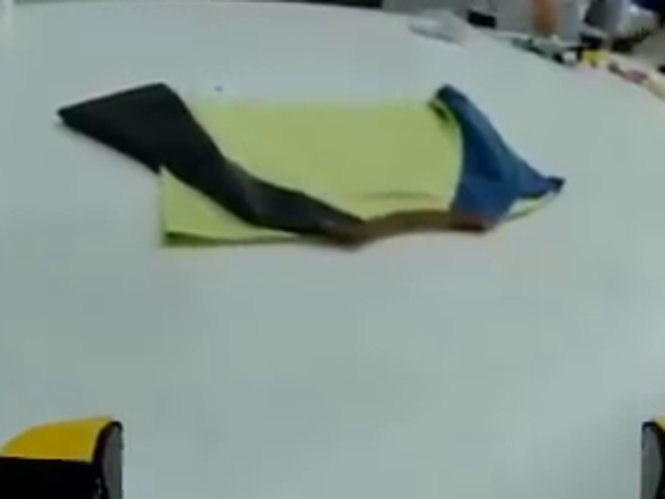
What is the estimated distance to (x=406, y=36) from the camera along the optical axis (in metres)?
0.997

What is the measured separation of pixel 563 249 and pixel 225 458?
327mm

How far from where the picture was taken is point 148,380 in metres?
0.239

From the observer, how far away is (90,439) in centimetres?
9.5

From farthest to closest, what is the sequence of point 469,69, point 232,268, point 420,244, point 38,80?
point 469,69, point 38,80, point 420,244, point 232,268

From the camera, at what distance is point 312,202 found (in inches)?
14.96

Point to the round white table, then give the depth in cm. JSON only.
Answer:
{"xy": [336, 394], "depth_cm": 25.3}

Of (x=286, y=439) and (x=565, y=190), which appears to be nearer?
(x=286, y=439)

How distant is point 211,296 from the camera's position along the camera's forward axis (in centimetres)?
29.6

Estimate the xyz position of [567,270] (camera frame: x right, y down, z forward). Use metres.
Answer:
(0.191, 0.020, 0.376)

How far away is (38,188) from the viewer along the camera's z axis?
0.347 m

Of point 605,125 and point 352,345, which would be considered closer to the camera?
point 352,345

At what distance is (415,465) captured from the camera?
0.225 metres

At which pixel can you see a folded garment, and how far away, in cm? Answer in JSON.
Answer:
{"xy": [319, 169], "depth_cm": 43.1}

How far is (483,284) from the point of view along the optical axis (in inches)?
13.68

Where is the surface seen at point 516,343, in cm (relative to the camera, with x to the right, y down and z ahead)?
(11.6, 6.2, 30.1)

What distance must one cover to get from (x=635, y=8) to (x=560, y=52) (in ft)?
9.613

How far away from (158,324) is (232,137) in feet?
0.733

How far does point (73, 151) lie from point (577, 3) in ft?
5.856
